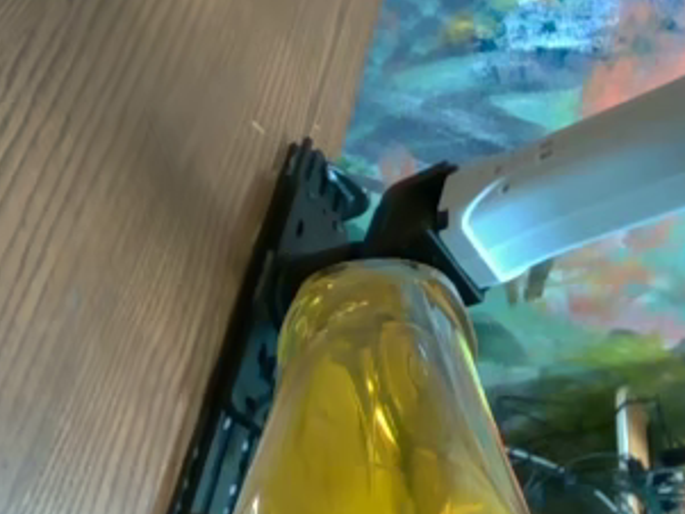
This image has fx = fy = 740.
Looking at this photo, what's the depth of the spot at column 522, row 78 in centimeters? Answer in a sentence.
It's about 100.8 centimeters away.
What's the range from the camera to the spot at column 631, row 276 in centimeters? Answer in a sentence.
That's 126.4 centimeters.
How far is the spot at column 67, row 180 from where the picture was taken in centimeters? Tell me briefly.
41.5 centimeters, roughly.
Who's closer to the camera, the spot at column 146, row 162 or the spot at column 435, row 130? Answer in a sentence.
It's the spot at column 146, row 162.
